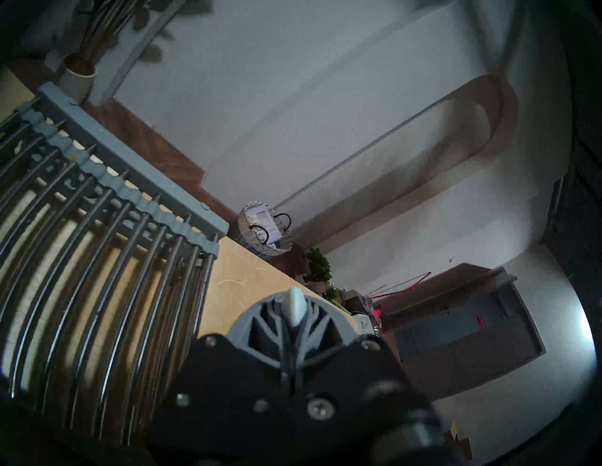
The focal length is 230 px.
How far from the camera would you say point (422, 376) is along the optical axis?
3.234 m

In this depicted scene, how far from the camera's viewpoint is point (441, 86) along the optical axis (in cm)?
119.7

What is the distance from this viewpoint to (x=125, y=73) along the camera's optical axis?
1.107m

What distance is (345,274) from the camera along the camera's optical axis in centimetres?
250.9

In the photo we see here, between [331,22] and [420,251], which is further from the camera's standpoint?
[420,251]

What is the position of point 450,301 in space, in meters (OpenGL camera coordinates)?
(2.522, -1.150, -3.442)

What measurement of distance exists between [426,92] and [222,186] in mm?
1451

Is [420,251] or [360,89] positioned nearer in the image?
[360,89]

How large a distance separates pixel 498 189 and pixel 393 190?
39.51 inches

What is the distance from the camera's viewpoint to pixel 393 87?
1.207 m

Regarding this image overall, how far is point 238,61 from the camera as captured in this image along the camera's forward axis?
1201 mm

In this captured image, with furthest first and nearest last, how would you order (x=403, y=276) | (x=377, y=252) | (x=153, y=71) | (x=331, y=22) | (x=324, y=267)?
(x=403, y=276), (x=377, y=252), (x=324, y=267), (x=153, y=71), (x=331, y=22)

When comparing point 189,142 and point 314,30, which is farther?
point 189,142

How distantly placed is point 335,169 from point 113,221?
1.756 meters

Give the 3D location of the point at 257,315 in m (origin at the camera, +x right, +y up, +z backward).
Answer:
(-0.017, -0.038, -0.101)

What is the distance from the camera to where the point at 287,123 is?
132.5cm

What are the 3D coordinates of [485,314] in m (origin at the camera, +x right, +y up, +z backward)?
(3.441, -1.507, -3.610)

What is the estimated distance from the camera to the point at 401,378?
62 mm

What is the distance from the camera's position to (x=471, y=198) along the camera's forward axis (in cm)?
188.1

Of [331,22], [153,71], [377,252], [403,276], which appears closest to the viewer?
[331,22]

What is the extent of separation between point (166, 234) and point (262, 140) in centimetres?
133.0

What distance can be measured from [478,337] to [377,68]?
3.918m

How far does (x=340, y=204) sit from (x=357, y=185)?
0.233m
